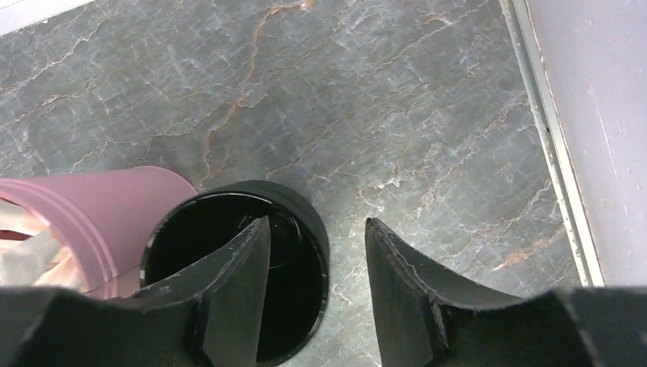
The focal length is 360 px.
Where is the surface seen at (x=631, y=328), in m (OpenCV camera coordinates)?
(0.028, 0.013, 0.032)

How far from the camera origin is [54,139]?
30.7 centimetres

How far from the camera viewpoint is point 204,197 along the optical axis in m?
0.166

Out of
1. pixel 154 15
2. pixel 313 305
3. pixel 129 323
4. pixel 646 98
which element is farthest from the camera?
pixel 154 15

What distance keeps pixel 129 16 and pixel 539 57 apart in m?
0.352

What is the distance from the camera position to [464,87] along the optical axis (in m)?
0.295

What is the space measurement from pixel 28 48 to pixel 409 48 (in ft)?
1.069

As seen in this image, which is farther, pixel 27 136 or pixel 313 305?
pixel 27 136

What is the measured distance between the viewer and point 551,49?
318 mm

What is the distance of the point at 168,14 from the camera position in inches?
11.66

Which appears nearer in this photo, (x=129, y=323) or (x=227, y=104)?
(x=129, y=323)

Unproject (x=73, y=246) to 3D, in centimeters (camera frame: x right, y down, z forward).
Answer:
(-11.1, 2.8, 15.5)

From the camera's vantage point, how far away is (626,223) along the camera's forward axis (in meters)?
0.302

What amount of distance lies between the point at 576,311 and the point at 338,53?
28.9 cm

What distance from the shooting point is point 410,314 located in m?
0.072

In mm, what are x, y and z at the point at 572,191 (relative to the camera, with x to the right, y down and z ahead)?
(219, 7, 311)

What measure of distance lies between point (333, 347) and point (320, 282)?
0.175 metres

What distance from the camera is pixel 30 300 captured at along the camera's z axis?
0.109 ft

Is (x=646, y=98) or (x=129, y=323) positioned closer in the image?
(x=129, y=323)

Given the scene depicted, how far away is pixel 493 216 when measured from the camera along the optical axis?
30.3 cm

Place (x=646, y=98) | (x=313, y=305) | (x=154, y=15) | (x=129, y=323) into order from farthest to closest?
(x=154, y=15)
(x=646, y=98)
(x=313, y=305)
(x=129, y=323)

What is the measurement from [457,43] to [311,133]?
14.1 cm

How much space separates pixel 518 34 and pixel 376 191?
177mm
